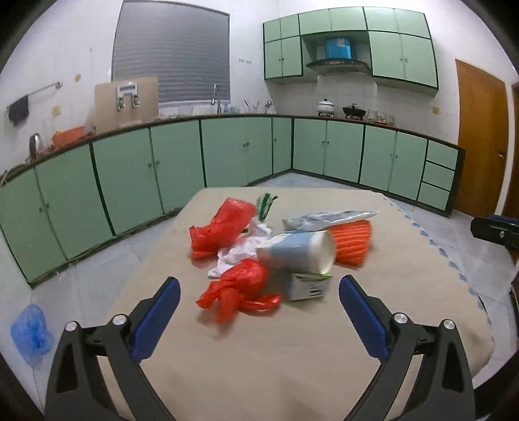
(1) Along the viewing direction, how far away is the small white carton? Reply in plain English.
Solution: Depth: 21.3 cm.
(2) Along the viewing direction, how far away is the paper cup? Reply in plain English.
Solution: Depth: 20.1 cm.
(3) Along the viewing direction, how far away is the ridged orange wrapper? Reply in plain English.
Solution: Depth: 25.9 cm.
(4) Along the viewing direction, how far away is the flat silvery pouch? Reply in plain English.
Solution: Depth: 29.9 cm.
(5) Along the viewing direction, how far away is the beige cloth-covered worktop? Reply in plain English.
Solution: Depth: 15.5 cm.
